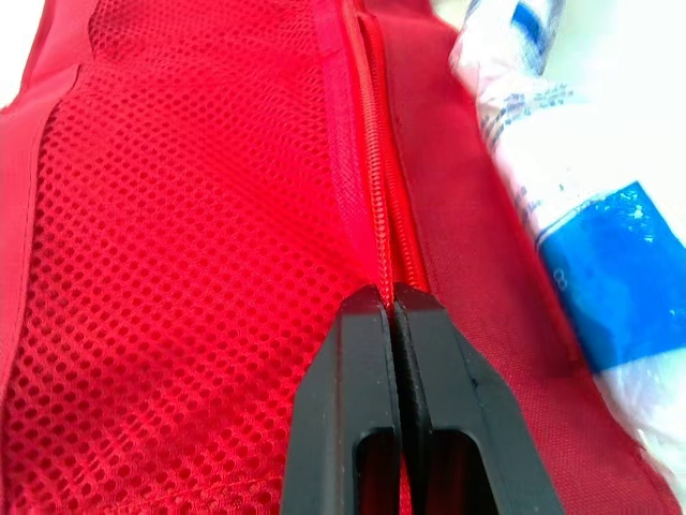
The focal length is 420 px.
1. Answer this for the image: the spot at pixel (113, 124) closer to the camera than the spot at pixel (517, 136)?
no
2. Answer this for the image: the spot at pixel (641, 261) closer to the camera than the spot at pixel (142, 179)?
yes
3. Answer this for the image: the spot at pixel (197, 38) closer to the camera than the spot at pixel (166, 262)?
no
4. how far away is the spot at pixel (159, 164) from the camera in this shot
[millimeters] Digits only.
131
5. Let me check the distance from the spot at pixel (197, 38) to the spot at pixel (113, 124). [millimeters] Digits only.
50
6. Can you estimate how far the spot at pixel (159, 164) is from the spot at pixel (641, 261), in millimeters? Digits only.
136
